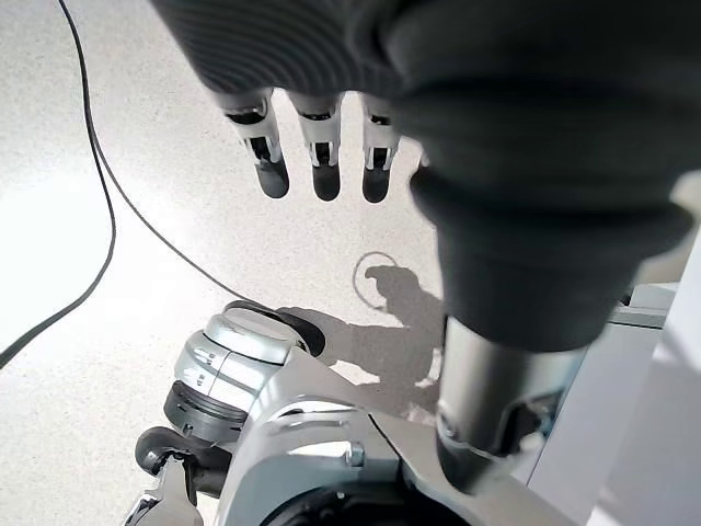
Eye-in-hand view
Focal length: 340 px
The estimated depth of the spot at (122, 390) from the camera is 57.0 cm.
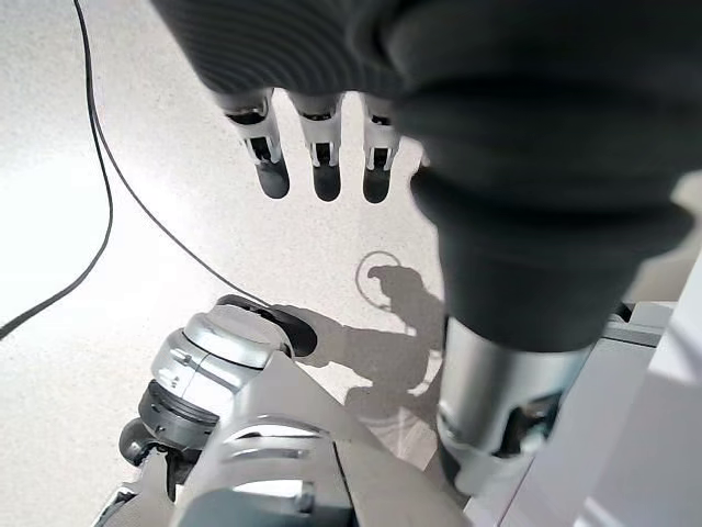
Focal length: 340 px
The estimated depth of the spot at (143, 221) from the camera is 58.7 cm.
